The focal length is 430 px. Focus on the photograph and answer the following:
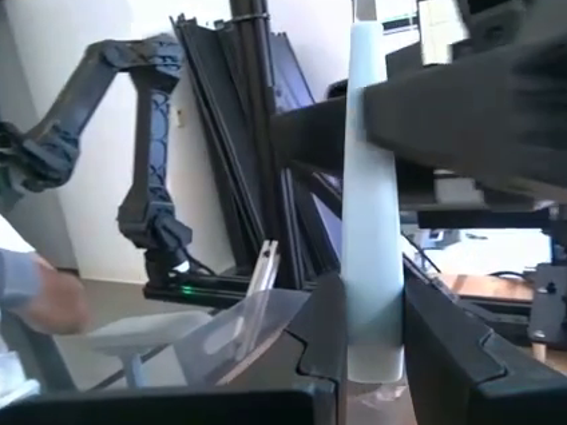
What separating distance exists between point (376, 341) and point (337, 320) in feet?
0.067

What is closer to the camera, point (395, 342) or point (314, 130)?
point (395, 342)

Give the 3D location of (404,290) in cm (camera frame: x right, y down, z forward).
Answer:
(2.7, 1.7, 9.4)

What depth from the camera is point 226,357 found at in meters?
0.483

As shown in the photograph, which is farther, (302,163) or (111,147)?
(111,147)

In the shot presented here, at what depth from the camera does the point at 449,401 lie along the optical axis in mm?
65

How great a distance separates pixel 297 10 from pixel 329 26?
215 millimetres

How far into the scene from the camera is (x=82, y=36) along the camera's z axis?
8.728ft

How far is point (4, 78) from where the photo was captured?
2.875 meters

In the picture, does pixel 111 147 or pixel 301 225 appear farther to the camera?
pixel 111 147

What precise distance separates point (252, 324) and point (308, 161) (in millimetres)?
402

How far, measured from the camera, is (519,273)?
569 mm

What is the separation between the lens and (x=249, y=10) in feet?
1.606

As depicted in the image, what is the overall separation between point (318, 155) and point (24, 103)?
3.275 metres

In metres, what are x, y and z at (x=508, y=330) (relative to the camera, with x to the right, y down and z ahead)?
(0.242, 0.128, 0.438)

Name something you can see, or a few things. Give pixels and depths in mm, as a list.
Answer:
- light blue handle (369, 207): 104 mm

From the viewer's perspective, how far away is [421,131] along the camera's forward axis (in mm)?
104

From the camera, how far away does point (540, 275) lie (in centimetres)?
47.6
